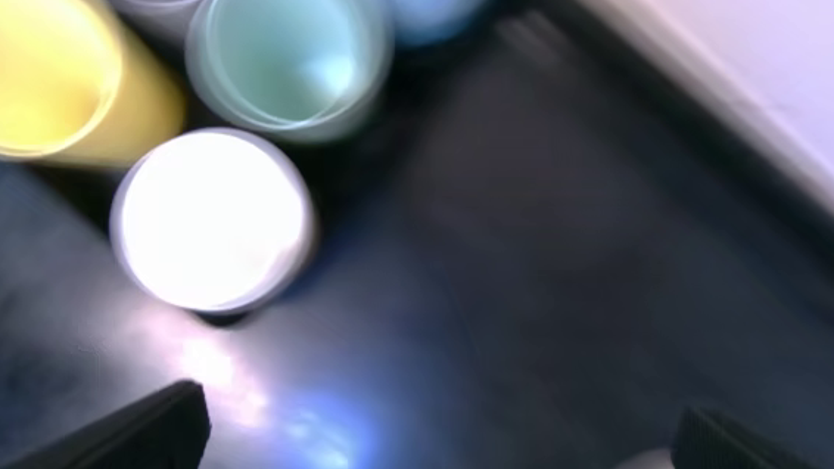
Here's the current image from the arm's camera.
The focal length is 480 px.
Quick one: lateral offset from the jaws to the cup @ 214,227?
a) left by 0.098 m b) right by 0.098 m
a
How much more must the gripper move forward for its fingers to be level with the cup @ 214,227?
a) 0.338 m b) 0.162 m c) 0.234 m d) 0.113 m
d
